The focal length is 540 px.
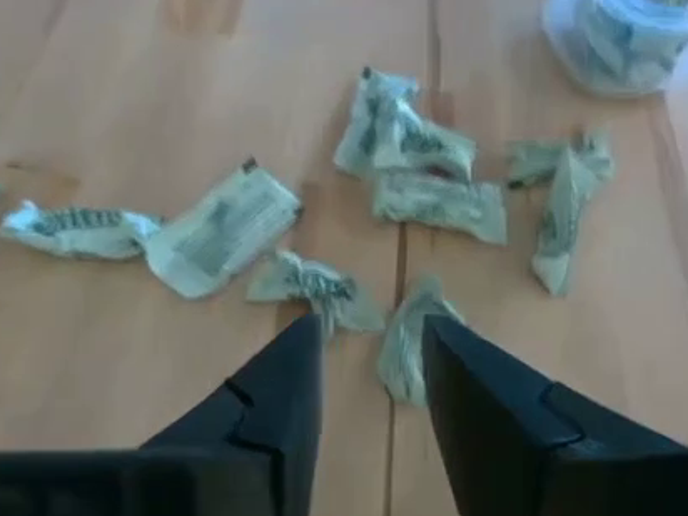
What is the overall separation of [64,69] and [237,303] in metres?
0.144

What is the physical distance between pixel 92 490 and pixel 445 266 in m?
0.193

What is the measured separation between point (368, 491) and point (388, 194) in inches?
4.30

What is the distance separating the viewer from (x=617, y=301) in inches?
8.61

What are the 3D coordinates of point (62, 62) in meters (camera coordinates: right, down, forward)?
(-0.131, -0.091, 0.248)

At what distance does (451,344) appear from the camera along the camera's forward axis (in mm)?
93

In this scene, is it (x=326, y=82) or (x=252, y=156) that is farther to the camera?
(x=326, y=82)

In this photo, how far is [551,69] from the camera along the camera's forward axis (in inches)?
10.90

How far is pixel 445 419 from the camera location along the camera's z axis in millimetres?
95

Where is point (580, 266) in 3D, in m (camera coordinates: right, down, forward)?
(0.096, 0.003, 0.224)

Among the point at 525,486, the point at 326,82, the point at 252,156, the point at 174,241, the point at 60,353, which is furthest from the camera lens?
the point at 326,82

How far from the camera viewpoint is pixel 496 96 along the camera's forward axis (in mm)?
264

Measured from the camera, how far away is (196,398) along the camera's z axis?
0.185m

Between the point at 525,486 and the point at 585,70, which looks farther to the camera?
the point at 585,70

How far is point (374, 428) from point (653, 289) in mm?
129

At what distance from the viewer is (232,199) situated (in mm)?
220

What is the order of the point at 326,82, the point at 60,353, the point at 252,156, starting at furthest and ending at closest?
the point at 326,82
the point at 252,156
the point at 60,353

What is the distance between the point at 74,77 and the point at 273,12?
102 millimetres

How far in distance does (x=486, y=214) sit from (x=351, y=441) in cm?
10.5

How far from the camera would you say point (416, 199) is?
0.723 ft

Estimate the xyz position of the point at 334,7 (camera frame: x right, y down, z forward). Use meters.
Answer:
(-0.005, -0.131, 0.283)

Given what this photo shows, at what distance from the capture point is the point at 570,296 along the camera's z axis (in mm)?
218

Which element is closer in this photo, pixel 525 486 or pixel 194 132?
pixel 525 486
